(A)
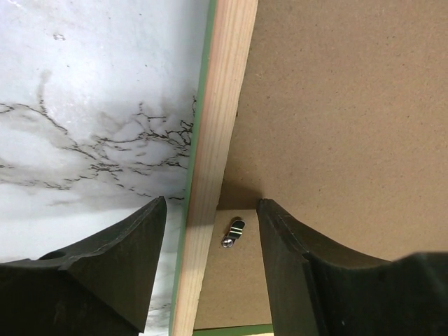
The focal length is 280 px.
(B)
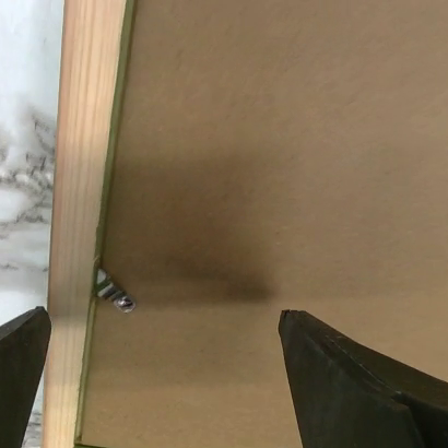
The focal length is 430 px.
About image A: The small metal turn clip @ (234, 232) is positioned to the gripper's right.
